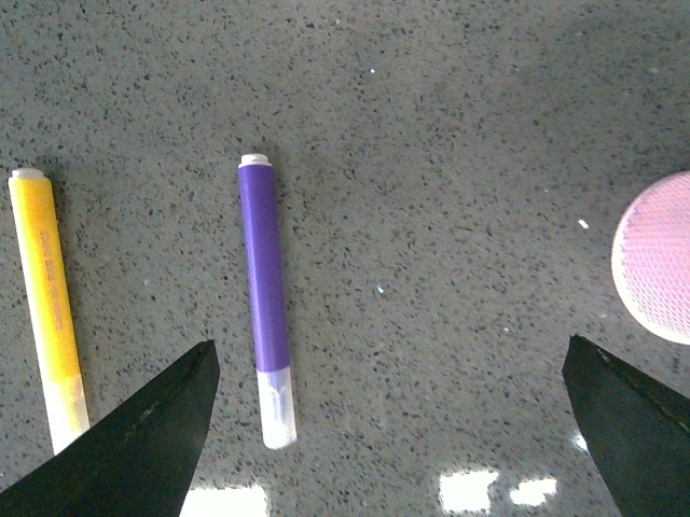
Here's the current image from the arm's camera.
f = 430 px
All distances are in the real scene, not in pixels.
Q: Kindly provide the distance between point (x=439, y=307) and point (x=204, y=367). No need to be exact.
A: 0.13 metres
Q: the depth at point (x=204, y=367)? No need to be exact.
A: 0.09 metres
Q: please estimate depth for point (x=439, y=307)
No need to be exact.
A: 0.20 metres
